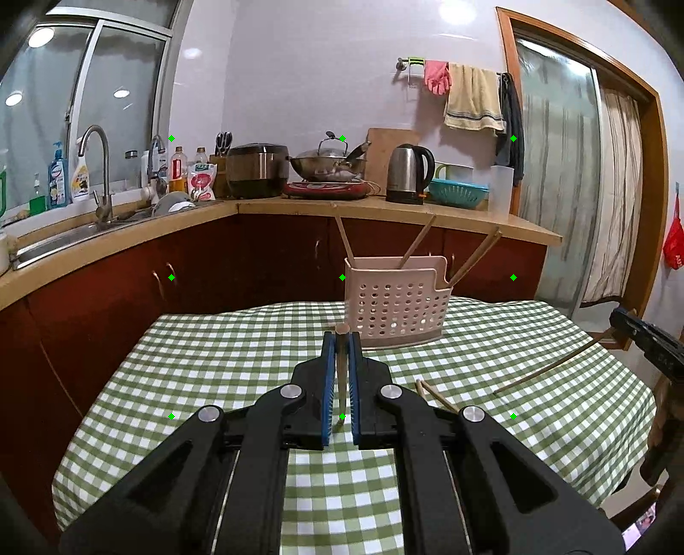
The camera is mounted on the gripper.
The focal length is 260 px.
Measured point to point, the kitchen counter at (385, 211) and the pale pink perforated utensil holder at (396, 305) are 42.4 cm apart.
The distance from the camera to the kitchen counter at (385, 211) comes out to 75.8 cm.
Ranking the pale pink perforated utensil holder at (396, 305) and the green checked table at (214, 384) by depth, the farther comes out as the pale pink perforated utensil holder.
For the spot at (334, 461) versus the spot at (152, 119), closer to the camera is the spot at (334, 461).
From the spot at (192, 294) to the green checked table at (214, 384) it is 48.5 cm.
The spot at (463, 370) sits 37.7 cm from the camera.
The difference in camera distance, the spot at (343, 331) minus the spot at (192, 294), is -59.7 cm.
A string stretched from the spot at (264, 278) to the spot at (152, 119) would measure 114.3 cm.
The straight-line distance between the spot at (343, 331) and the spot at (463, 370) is 35.0 cm.
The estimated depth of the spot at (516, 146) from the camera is 92.0 cm.
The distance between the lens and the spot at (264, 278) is 96.7 cm.
